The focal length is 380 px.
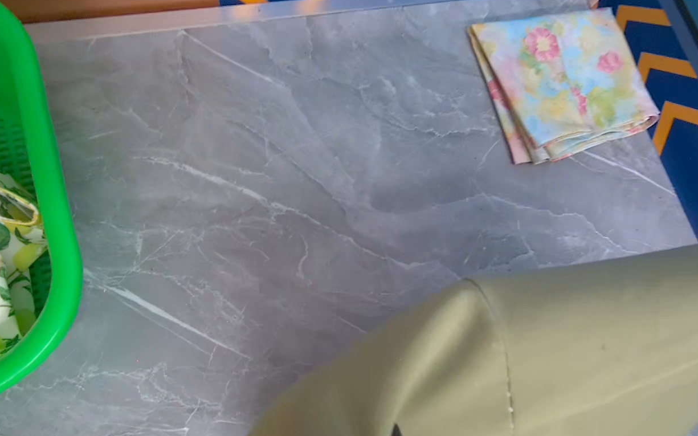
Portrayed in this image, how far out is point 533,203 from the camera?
46.2 cm

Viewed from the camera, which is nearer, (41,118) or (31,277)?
(41,118)

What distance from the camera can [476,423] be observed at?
109mm

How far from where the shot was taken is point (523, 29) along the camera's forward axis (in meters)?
0.50

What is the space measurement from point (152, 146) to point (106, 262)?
0.356ft

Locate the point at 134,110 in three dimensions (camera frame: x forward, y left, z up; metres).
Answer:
(0.386, 0.204, 0.096)

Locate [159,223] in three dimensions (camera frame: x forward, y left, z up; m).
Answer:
(0.363, 0.172, -0.005)

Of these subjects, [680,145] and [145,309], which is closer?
[145,309]

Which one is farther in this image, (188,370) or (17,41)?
(188,370)

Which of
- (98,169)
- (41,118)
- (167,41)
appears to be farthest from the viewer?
(167,41)

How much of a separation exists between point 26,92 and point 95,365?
19.8cm

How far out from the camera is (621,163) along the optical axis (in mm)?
512

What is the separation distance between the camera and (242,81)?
1.371ft

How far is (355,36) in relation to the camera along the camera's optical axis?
0.47m

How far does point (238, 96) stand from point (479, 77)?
302 mm

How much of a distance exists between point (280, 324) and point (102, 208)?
0.18 metres

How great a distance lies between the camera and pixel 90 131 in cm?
37.1

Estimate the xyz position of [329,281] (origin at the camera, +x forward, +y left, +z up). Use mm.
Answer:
(383, 19, -60)

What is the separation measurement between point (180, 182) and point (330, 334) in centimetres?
19.7

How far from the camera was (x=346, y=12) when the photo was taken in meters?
0.47

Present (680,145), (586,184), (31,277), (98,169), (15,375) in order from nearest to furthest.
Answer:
(15,375)
(31,277)
(98,169)
(586,184)
(680,145)

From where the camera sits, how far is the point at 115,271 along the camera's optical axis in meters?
0.34

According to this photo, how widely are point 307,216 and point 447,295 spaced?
293 millimetres
